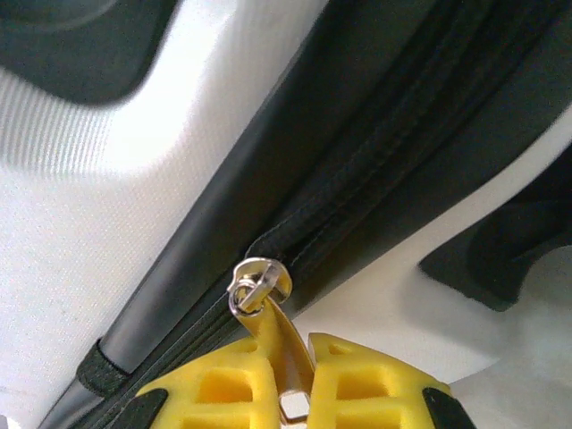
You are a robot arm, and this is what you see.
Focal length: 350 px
Depth of the surface at 205,384 from the viewer in mm? Answer in JSON. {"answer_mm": 70}
Could you estimate how far the surface at 413,368 is from the camera in mm? Answer in JSON. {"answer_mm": 71}
More than 100 millimeters between the camera and the surface at 340,408? Answer in JSON. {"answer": false}
Tell me the distance from the viewpoint to the surface at 254,412. (in mm) Answer in JSON. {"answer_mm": 58}
